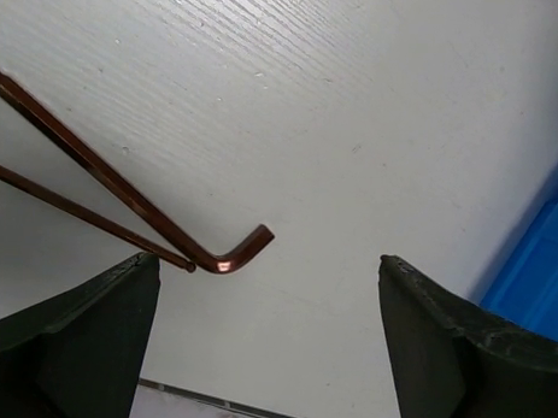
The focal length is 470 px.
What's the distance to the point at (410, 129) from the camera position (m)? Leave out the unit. 0.318
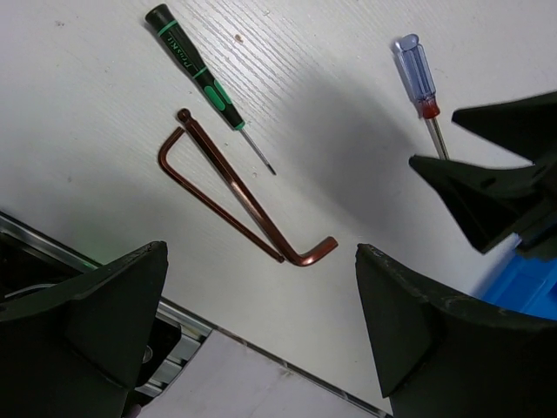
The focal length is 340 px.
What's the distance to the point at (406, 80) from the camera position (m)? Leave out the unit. 0.300
